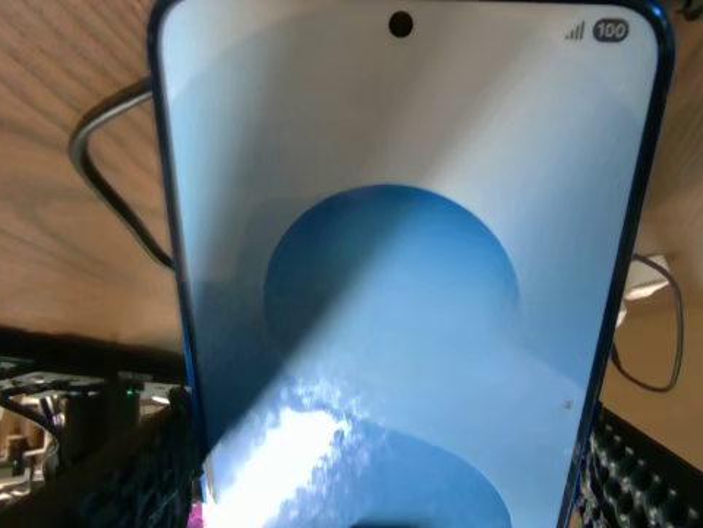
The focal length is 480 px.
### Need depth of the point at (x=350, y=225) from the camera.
Close to 7.3 centimeters.

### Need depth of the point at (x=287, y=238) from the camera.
Close to 7.5 centimeters.

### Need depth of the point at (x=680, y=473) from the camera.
Close to 6.3 centimeters.

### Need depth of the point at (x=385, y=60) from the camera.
Close to 6.3 centimeters.

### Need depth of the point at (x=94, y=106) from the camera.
Close to 16.8 centimeters.

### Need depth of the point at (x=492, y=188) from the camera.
Close to 6.8 centimeters.

